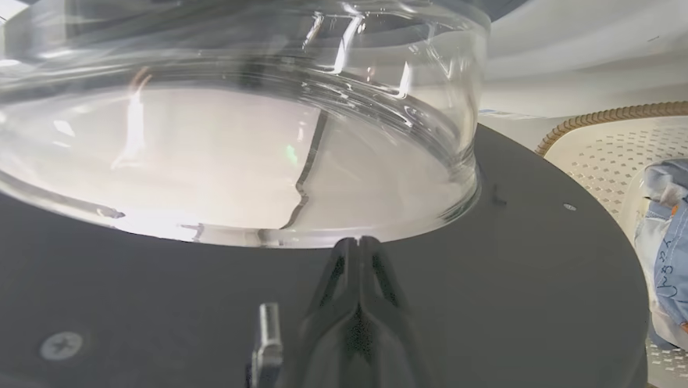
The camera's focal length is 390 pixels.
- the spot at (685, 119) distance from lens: 32.9 cm.
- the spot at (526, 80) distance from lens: 38.1 cm.
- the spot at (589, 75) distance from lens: 32.8 cm.
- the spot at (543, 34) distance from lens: 28.6 cm.
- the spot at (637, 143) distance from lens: 39.3 cm.
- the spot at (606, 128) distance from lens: 39.5 cm.
